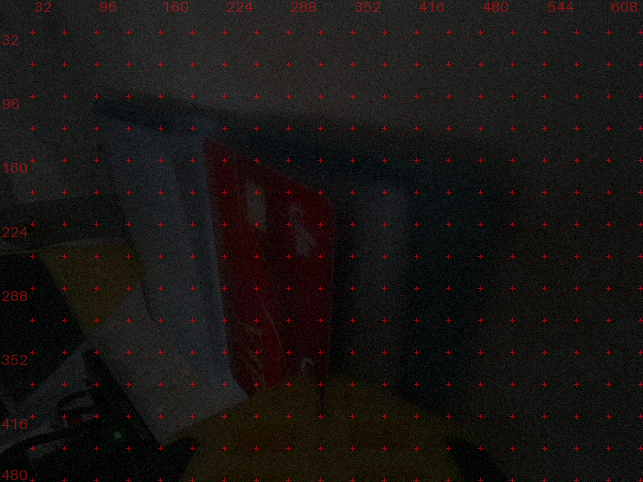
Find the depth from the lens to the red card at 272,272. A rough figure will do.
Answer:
Approx. 4 in
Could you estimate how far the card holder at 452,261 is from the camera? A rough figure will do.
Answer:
Approx. 3 in
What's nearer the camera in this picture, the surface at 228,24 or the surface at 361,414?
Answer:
The surface at 361,414
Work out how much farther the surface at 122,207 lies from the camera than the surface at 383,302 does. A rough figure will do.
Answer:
Approx. 4 in
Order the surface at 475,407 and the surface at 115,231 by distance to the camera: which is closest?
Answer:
The surface at 475,407
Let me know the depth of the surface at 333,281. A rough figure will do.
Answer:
Approx. 3 in
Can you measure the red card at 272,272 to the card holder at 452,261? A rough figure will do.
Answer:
Approx. 2 in
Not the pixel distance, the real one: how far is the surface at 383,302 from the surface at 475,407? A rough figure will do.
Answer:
Approx. 1 in
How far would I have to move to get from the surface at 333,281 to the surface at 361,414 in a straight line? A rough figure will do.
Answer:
Approx. 1 in
